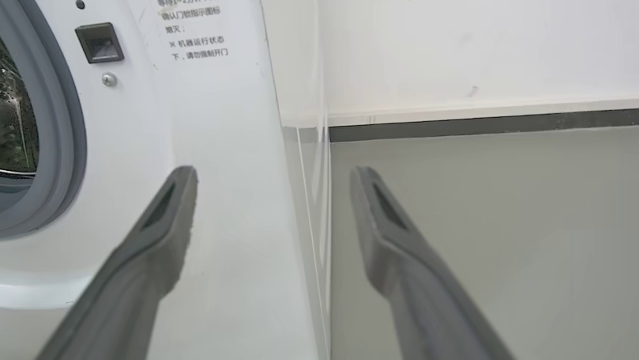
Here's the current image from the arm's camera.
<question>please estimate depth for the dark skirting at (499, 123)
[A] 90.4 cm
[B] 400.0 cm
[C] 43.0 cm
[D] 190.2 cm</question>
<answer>[A] 90.4 cm</answer>
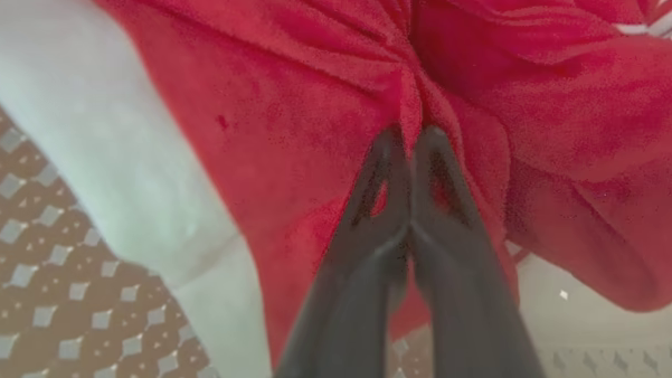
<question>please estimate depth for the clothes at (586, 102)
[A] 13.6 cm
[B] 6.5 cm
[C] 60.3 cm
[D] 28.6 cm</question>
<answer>[A] 13.6 cm</answer>
